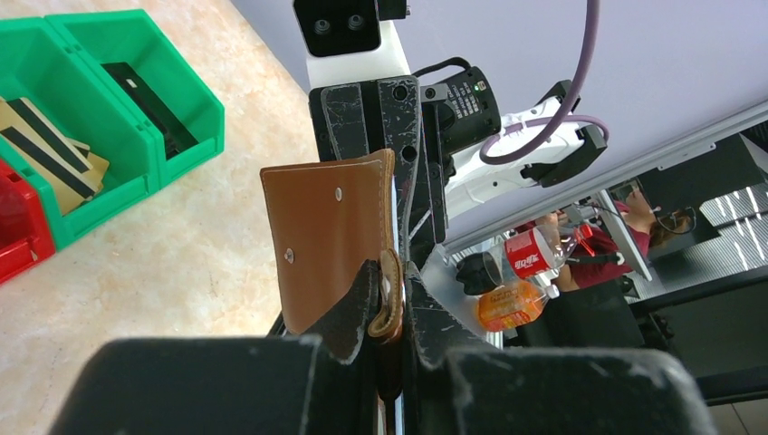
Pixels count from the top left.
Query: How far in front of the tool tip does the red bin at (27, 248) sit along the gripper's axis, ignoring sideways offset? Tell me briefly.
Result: 10.0 centimetres in the pointing direction.
